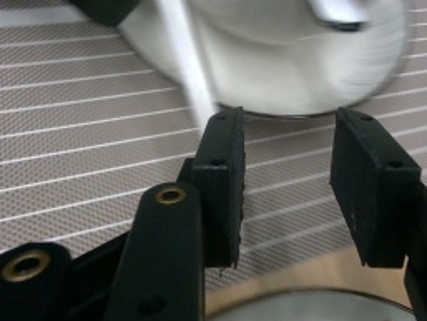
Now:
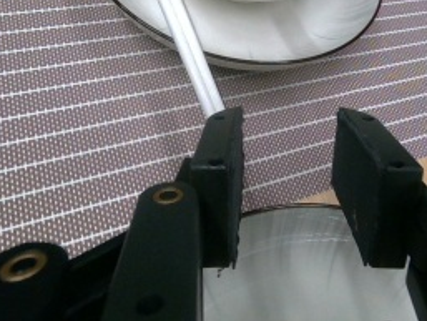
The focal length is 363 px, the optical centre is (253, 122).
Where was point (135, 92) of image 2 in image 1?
[144, 135]
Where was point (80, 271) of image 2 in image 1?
on the gripper
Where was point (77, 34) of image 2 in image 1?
[87, 68]
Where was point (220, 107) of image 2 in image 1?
hidden
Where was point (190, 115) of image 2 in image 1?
hidden
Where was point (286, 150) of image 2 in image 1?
[299, 204]
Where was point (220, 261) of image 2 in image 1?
on the gripper
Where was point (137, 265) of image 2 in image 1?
on the gripper
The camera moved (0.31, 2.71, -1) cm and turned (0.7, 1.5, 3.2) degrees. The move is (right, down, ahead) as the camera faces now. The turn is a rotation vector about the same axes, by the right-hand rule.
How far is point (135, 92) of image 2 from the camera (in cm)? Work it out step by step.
In image 1: (144, 135)
Lens distortion: small
With the camera's turn undone = (144, 135) rotated by (-0.7, -1.5, -3.2) degrees = (135, 146)
Parallax in y = 146 − 92 = 54 px
Pixels from centre = 146 − 122 = 24 px
Depth = (focal length × move down − pixels from centre × move ahead) ÷ parallax = (363 × 2.71 − 24 × (-1)) ÷ 54 = (983.73 − (-24)) ÷ 54 = 1007.73 ÷ 54 = 18.7 cm
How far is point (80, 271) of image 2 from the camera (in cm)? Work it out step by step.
In image 1: it moves with the camera, so can't triangulate
Depth by eye ≈ 6.4 cm
